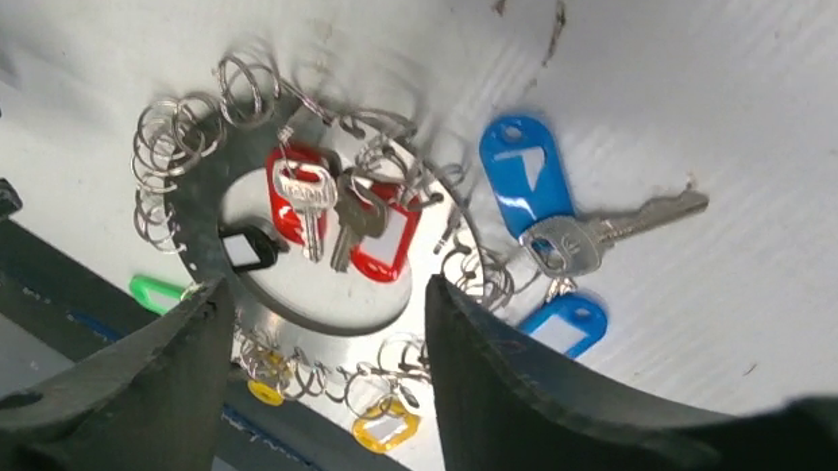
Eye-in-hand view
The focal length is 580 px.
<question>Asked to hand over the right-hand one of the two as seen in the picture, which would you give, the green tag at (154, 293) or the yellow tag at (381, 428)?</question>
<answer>The yellow tag.</answer>
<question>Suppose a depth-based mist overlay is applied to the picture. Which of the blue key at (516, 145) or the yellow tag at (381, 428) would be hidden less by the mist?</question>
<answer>The blue key.</answer>
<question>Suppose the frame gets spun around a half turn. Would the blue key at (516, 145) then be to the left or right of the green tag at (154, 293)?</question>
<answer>Left.</answer>
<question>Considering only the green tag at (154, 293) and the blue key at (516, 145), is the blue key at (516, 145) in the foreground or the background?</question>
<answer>The foreground.</answer>
